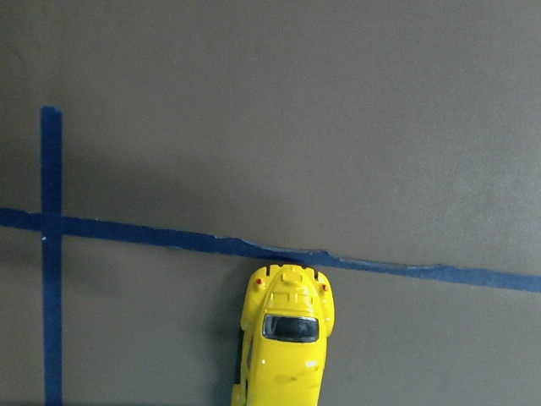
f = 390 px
Question: From the surface at (330,206), how far is the surface at (391,24)? Tell me briefly.
Answer: Looks like 9.1 centimetres.

Question: Estimate the distance between the camera and the surface at (330,206). Answer in a sentence.
Answer: That's 20.3 centimetres.

Question: camera to the surface at (307,123) distance pls
Tell me briefly.
Answer: About 19.2 centimetres from the camera.

Question: Quick check: how far is the surface at (307,123) from the surface at (374,320)? Tell me briefly.
Answer: roughly 11.6 centimetres

Question: the surface at (214,66) vs the surface at (461,288), which is further away
Answer in a sentence.
Answer: The surface at (461,288) is further.

Question: Quick one: depth of the surface at (391,24)? Answer in a sentence.
Answer: It's roughly 18.2 centimetres from the lens.

